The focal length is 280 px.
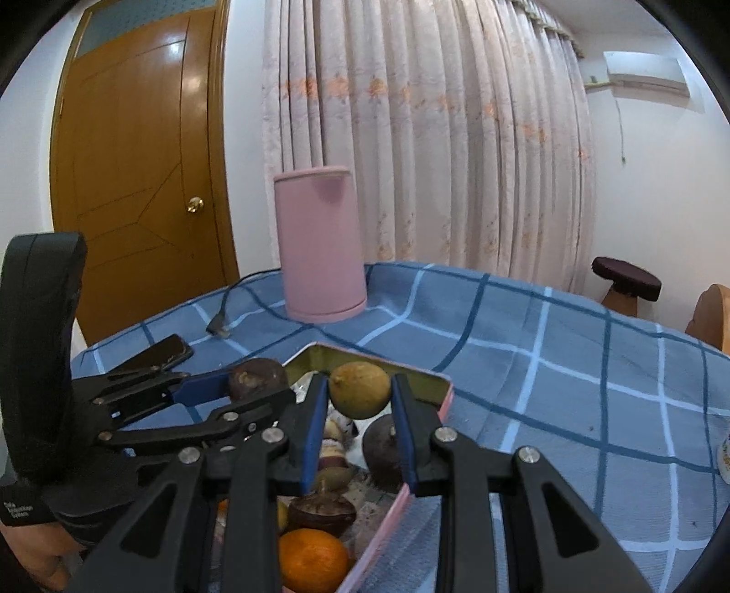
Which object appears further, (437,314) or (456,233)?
(456,233)

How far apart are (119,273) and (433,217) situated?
134.8 cm

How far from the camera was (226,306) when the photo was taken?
17.45 inches

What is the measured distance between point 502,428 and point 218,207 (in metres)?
1.099

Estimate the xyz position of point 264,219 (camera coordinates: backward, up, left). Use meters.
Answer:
(-0.990, 0.357, 0.353)

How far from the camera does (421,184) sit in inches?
44.34

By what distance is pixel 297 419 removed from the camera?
87mm

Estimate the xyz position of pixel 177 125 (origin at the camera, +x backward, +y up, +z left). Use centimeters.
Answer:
(-70.8, 69.9, 66.9)

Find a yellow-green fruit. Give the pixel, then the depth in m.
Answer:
[360,395], 0.105 m

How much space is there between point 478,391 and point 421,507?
0.471 ft

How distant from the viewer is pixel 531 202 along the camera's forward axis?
53.20 inches

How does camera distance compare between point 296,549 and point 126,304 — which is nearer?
point 296,549

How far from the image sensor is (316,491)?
0.494 feet

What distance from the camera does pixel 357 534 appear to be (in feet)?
0.467

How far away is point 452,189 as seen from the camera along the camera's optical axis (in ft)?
3.802

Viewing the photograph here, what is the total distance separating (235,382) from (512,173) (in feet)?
5.191

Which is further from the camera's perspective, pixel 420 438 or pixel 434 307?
pixel 434 307

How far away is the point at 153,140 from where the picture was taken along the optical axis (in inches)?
26.72

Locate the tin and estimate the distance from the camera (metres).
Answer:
(424, 381), 0.234 metres
